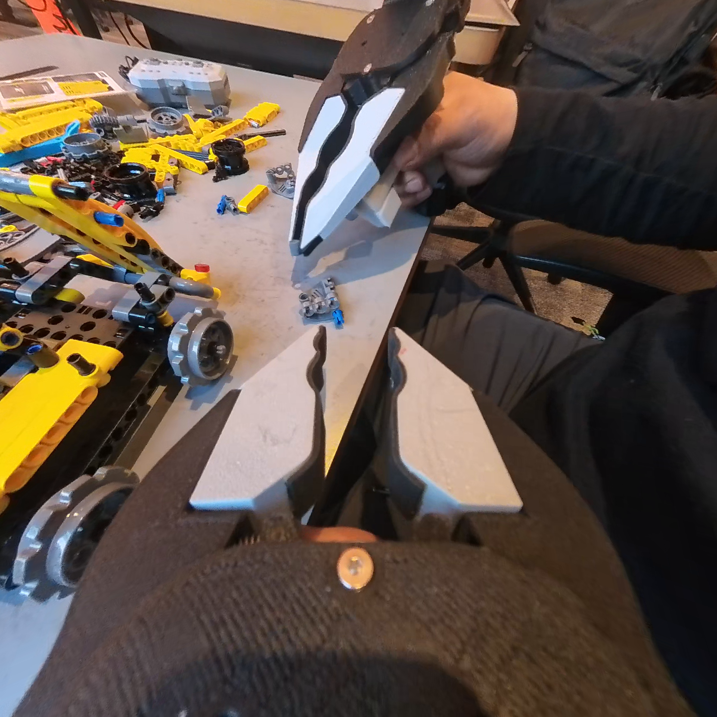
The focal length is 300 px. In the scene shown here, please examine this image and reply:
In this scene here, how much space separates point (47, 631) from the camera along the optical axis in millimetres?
104

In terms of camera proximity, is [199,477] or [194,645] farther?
[199,477]

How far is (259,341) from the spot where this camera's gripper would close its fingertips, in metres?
0.065

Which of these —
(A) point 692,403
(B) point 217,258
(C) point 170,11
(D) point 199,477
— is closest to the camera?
(D) point 199,477

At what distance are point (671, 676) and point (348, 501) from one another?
0.440 feet

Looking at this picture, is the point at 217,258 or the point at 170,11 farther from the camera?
the point at 170,11

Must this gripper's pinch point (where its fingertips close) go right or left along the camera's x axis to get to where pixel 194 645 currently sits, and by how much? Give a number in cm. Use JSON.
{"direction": "left", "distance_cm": 2.3}

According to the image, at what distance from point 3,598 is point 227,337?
125mm

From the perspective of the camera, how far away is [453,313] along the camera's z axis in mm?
322

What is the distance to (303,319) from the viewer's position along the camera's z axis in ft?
0.633

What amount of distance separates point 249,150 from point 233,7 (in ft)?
1.037

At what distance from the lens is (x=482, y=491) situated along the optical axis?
0.066 meters

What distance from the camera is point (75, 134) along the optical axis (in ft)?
0.946

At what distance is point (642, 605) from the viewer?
11.9 centimetres

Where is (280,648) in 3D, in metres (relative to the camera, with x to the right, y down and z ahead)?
(-0.011, 0.040, 0.042)

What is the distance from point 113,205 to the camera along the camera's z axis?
242 mm

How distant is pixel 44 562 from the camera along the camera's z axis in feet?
0.290

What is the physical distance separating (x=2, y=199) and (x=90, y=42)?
0.708m

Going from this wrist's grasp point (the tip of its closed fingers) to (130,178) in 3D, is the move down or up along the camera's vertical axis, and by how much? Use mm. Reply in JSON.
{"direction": "up", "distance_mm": 127}

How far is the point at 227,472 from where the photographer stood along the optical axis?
0.069 metres

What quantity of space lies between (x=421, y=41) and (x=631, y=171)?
0.198 m

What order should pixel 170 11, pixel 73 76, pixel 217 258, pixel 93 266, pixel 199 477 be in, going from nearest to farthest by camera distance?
1. pixel 199 477
2. pixel 93 266
3. pixel 217 258
4. pixel 73 76
5. pixel 170 11

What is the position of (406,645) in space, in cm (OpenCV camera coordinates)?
(0.7, 4.0, 4.2)

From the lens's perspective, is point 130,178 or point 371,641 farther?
point 130,178

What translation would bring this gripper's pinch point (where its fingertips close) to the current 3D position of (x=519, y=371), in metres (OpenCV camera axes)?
(0.150, 0.027, 0.128)

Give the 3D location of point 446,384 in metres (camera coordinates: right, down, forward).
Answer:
(0.028, 0.008, 0.097)

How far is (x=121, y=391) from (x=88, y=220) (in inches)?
2.78
